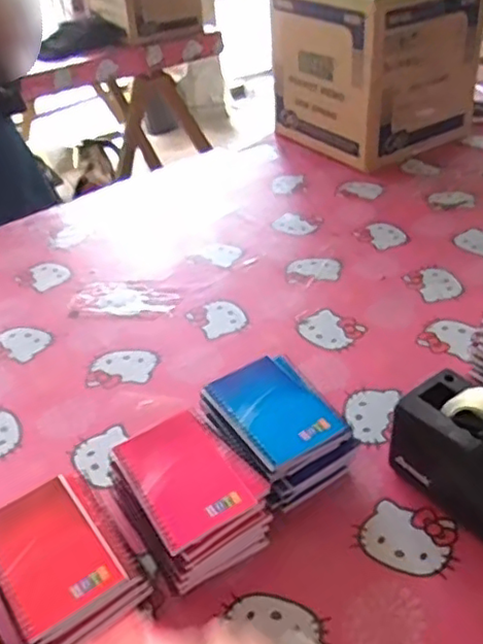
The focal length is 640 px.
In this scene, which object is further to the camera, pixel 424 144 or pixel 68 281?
pixel 424 144

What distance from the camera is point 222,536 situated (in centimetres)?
53.3

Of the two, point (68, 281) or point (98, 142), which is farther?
point (98, 142)

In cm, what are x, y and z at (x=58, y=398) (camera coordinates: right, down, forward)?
(-21.5, 9.0, 75.9)

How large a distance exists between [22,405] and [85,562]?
0.289 m

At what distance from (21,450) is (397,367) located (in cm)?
43.5

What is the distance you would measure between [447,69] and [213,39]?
124.7 centimetres

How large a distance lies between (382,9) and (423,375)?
626 mm

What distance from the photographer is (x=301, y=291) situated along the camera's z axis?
0.903m

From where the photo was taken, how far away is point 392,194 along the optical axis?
1.115 m

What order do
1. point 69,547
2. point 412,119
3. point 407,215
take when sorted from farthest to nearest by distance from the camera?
point 412,119 → point 407,215 → point 69,547

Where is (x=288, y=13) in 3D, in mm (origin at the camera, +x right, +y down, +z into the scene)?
(88, -568, 1201)

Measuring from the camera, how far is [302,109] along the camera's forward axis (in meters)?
1.271

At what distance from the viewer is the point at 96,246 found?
104.9 cm

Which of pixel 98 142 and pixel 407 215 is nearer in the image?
pixel 407 215

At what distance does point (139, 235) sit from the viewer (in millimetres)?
1069

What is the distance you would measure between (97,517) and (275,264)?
514mm

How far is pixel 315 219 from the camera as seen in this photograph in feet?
3.505

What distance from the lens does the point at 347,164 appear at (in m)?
1.197

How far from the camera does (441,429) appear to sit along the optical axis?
550 mm

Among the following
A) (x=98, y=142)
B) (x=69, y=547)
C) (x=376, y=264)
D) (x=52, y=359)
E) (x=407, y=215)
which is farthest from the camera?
(x=98, y=142)

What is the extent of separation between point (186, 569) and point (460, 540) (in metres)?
0.245

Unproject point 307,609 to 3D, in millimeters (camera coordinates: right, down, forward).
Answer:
(55, 238, 525)
